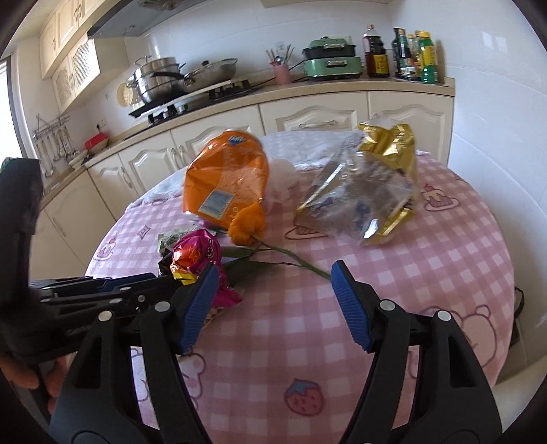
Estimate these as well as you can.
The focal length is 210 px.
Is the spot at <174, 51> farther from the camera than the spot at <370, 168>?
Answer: yes
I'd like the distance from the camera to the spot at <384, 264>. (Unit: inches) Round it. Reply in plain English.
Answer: Its depth is about 6 inches.
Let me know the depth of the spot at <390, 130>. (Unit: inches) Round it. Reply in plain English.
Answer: It's 7 inches away.
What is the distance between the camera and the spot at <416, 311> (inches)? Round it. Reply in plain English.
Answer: The depth is 4 inches.
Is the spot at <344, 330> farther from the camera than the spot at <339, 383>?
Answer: yes
